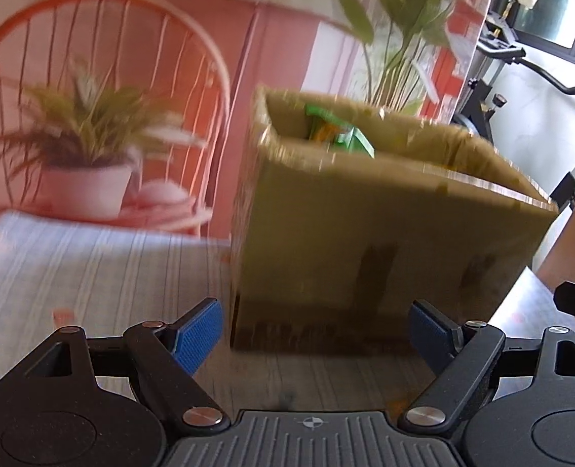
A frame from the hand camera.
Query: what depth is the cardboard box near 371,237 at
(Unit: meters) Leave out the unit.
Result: 0.29
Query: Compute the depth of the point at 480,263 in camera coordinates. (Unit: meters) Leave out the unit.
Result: 0.32
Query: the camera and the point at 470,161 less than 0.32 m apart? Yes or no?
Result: no
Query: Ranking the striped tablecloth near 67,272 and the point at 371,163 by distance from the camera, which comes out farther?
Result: striped tablecloth near 67,272
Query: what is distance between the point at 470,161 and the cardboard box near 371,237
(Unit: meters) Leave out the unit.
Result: 0.24
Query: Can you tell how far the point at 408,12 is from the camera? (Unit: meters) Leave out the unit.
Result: 0.55
